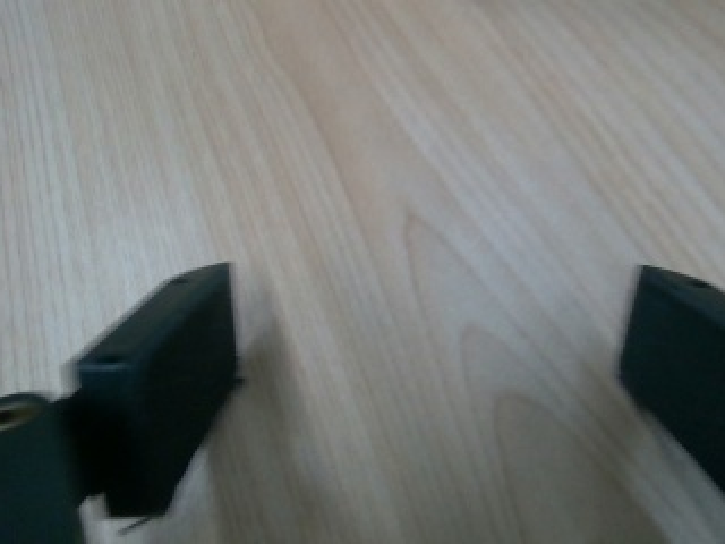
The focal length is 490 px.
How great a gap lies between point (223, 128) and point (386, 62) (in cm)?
5.2

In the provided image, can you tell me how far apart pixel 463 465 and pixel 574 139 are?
0.294 feet

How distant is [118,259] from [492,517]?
10.1cm

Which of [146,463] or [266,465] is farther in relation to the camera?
[266,465]

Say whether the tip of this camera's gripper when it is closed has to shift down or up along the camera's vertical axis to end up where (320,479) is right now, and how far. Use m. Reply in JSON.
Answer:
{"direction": "down", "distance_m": 0.034}

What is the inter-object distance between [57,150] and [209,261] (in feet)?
0.20

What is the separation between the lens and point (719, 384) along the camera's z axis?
0.07 meters

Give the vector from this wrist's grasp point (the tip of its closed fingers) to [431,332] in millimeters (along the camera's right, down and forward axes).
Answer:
(2, 7, -4)

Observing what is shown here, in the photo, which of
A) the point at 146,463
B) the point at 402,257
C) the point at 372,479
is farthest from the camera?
the point at 402,257

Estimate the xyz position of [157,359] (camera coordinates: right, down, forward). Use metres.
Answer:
(-0.028, 0.012, 0.067)

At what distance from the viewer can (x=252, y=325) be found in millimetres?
112

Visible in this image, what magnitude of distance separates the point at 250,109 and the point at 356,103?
0.03 m

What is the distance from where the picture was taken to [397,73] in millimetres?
145

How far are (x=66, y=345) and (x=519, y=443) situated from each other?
10.0 centimetres

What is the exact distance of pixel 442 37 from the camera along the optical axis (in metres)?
0.15

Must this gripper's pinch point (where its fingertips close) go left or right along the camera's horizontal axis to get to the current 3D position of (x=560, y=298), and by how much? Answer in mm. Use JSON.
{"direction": "right", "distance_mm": 32}

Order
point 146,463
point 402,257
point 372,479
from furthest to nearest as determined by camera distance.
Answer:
point 402,257
point 372,479
point 146,463

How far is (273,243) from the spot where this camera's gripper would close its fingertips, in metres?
0.04

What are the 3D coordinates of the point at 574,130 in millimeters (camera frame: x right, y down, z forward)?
(58, -39, 132)

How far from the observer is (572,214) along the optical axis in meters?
0.12

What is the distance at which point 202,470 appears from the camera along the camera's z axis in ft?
0.32

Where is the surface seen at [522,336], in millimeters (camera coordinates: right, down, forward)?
(35, 14, 106)

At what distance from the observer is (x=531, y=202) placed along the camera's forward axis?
12.2cm

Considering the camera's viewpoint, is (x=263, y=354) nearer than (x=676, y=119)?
Yes

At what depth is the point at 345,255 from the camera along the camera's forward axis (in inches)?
4.63

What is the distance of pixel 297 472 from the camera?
0.10 meters
